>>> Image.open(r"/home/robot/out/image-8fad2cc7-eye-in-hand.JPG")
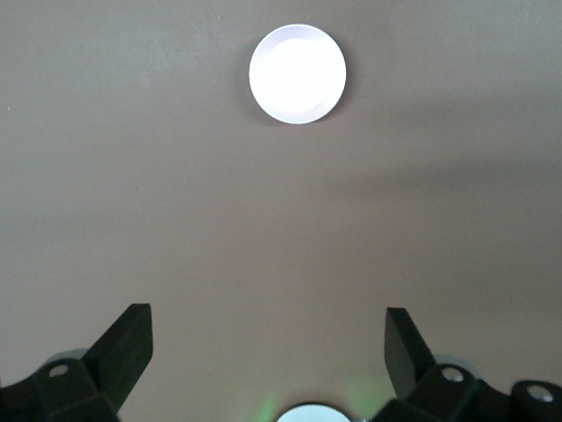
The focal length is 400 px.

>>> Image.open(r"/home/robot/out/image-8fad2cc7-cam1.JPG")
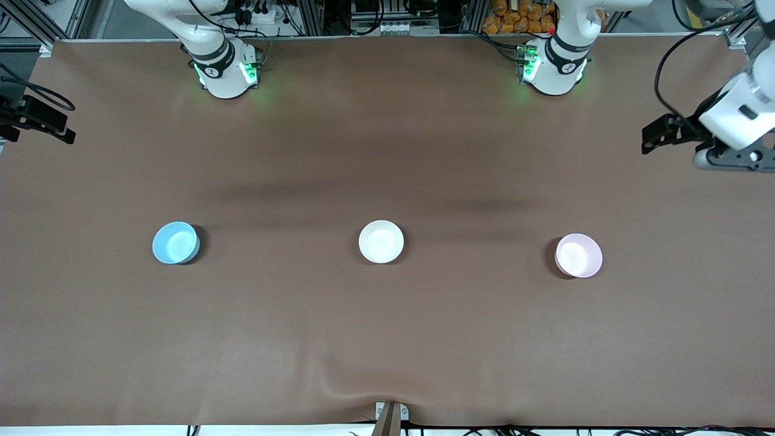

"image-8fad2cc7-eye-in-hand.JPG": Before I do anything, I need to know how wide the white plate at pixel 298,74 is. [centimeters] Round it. 13 cm
